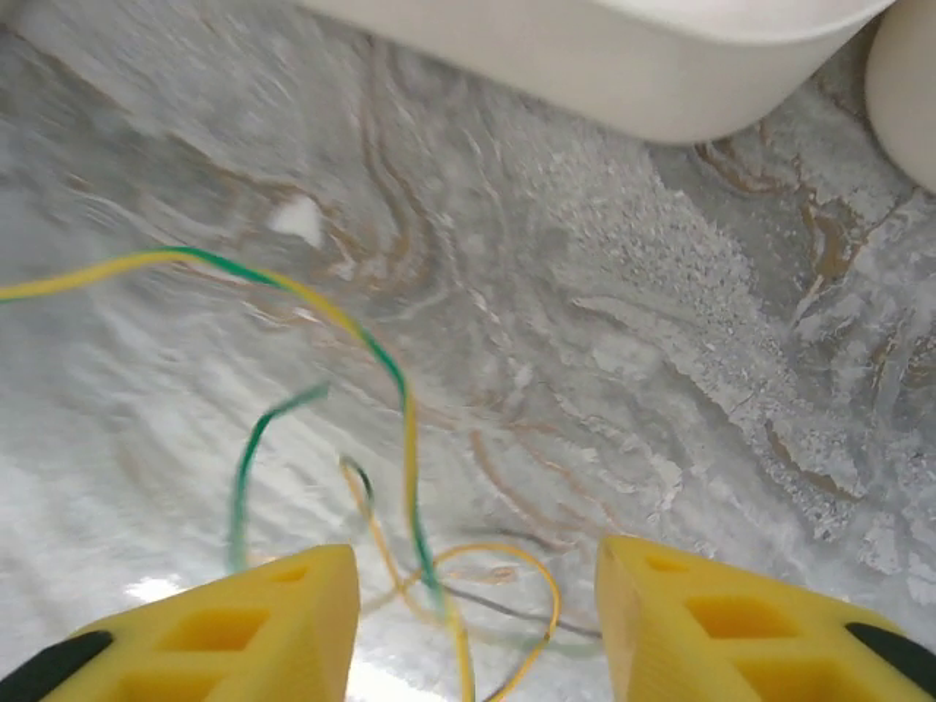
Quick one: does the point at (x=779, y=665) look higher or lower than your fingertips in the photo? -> The point at (x=779, y=665) is lower in the photo.
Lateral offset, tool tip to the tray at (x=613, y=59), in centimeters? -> That's 4.1 centimeters right.
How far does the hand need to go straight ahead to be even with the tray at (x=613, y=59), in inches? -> 4.5 inches in the pointing direction.
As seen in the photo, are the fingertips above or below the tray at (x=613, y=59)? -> The fingertips appear below the tray at (x=613, y=59) in the photo.
